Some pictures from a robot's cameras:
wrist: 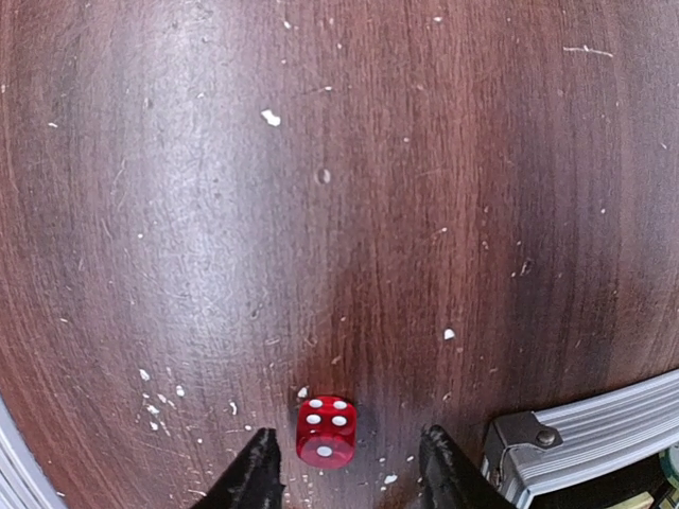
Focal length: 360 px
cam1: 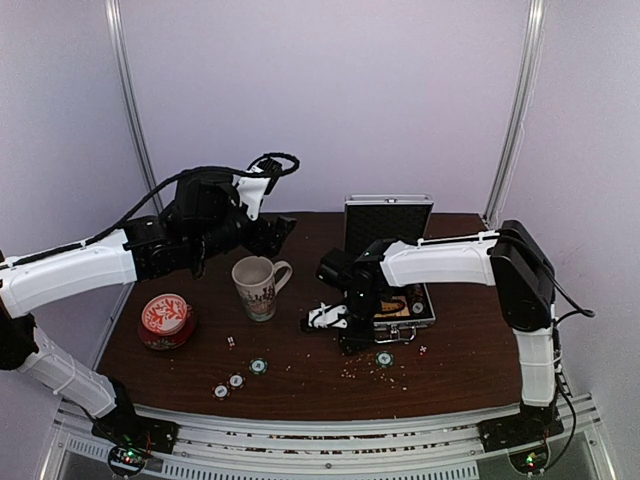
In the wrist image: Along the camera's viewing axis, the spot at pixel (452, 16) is seven centimetres out.
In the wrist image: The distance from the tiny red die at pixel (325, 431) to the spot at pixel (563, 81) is eleven centimetres.
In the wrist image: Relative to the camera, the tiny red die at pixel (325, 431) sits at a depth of nine centimetres.
